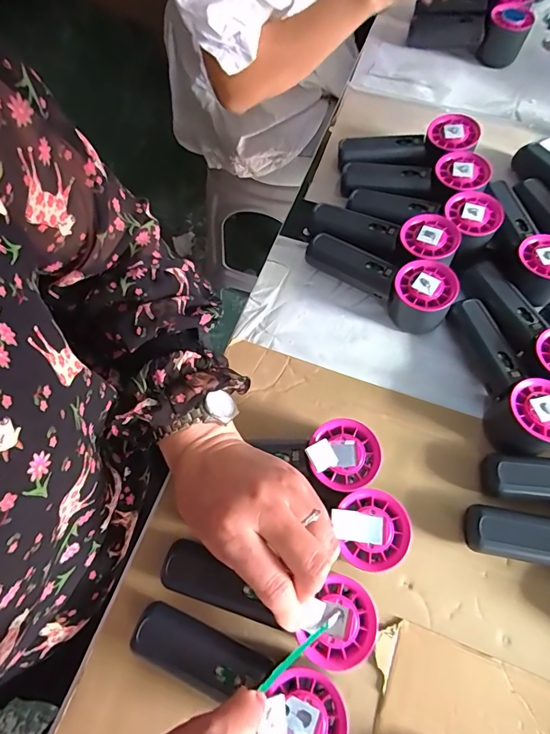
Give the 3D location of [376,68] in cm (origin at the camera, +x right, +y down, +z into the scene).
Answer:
(14.5, -42.6, 58.9)

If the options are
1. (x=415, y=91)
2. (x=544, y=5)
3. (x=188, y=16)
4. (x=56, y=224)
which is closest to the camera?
(x=56, y=224)

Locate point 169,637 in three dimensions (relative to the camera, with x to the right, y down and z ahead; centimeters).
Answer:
(-7.7, 19.6, 29.8)

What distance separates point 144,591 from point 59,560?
0.278ft

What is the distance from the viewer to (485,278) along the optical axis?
0.425 meters

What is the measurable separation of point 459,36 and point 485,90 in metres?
0.097

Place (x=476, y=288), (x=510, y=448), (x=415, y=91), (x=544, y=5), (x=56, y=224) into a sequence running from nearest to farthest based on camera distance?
(x=56, y=224) → (x=510, y=448) → (x=476, y=288) → (x=415, y=91) → (x=544, y=5)

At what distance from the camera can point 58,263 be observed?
28.8 centimetres

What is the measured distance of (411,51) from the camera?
2.003ft

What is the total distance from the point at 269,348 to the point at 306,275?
101mm

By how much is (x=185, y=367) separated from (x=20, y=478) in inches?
5.84

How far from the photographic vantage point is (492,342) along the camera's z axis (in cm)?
38.9

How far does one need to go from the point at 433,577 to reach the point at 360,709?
112mm

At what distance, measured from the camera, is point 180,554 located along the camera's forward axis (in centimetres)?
32.0

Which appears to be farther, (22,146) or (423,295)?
(423,295)

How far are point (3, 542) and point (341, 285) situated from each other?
36.7cm

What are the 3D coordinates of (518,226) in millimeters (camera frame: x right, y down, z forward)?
(262, -151, 442)

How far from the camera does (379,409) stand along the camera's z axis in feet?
1.307

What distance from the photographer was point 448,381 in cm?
41.1

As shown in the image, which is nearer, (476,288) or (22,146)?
(22,146)

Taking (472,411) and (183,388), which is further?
(472,411)

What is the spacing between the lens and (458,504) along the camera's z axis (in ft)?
1.199

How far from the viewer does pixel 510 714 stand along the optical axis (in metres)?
0.307
